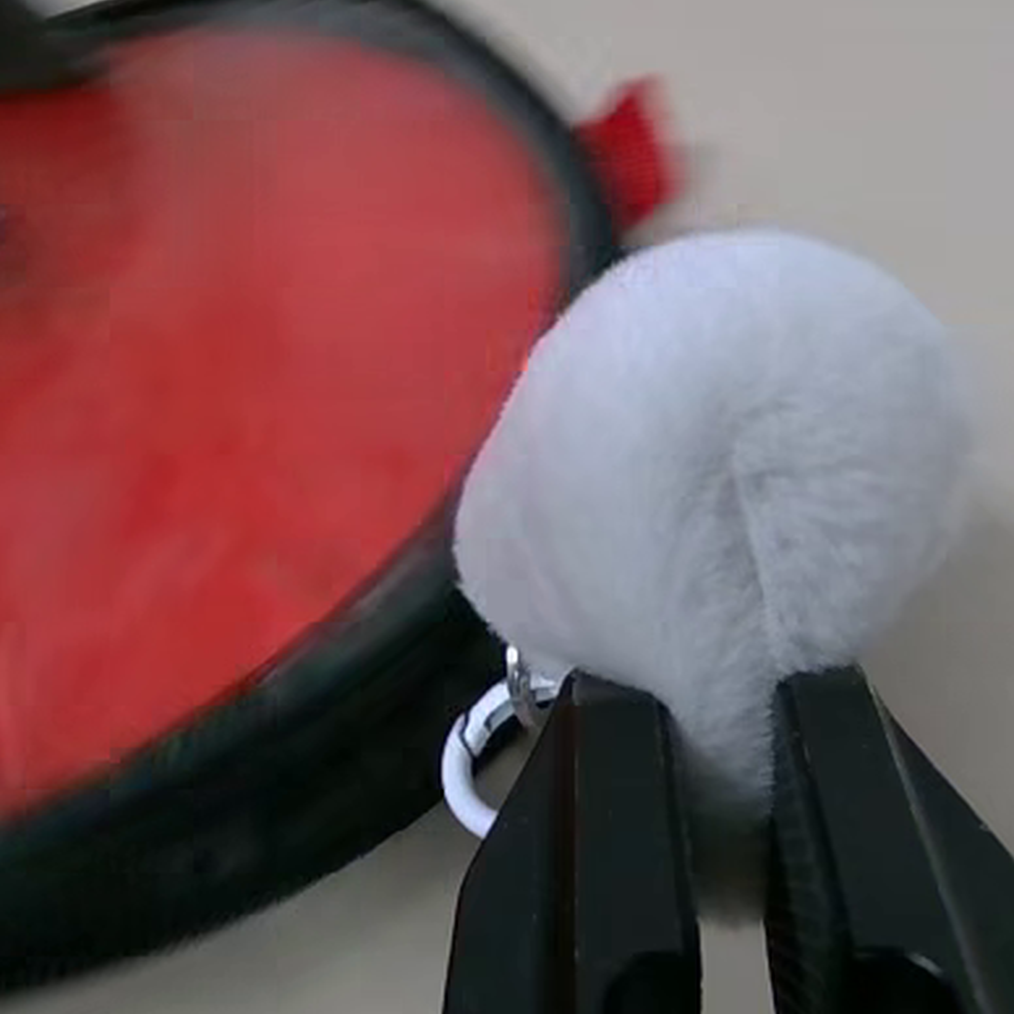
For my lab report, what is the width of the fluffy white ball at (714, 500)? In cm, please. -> 4 centimetres
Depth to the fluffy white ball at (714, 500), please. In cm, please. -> About 8 centimetres from the camera.
